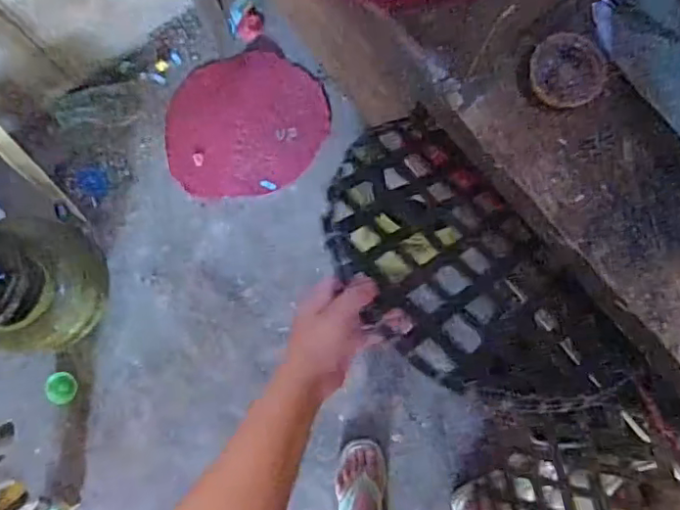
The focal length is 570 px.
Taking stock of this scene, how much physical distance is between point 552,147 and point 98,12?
100.5cm

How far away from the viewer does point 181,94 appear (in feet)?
4.269

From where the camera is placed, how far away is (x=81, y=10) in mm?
1115

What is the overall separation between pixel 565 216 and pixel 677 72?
0.172 metres

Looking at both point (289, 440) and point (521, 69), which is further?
point (521, 69)

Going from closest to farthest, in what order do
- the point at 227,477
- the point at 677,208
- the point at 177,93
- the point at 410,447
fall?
the point at 227,477
the point at 677,208
the point at 410,447
the point at 177,93

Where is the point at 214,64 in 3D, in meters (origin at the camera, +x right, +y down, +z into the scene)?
(-0.284, -0.432, 1.318)

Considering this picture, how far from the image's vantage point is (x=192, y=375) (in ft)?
4.001

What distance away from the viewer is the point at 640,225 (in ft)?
1.584

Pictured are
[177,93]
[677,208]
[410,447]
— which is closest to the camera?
[677,208]

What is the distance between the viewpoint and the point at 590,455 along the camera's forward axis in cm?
62.5

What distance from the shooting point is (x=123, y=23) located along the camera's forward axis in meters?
1.221

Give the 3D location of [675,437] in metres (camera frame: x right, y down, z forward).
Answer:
(0.316, 0.172, 0.529)

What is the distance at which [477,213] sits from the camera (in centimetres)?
61.7

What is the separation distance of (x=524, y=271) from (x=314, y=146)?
78.8 centimetres

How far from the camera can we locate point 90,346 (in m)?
1.210

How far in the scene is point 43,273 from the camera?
3.279ft

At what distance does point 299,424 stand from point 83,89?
1081 mm

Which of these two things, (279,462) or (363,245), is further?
(363,245)

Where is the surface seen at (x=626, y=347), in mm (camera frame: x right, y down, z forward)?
(265, 86, 523)

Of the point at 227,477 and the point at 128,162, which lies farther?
the point at 128,162

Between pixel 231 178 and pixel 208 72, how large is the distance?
9.99 inches

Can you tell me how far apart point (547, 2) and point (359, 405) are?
0.880 metres
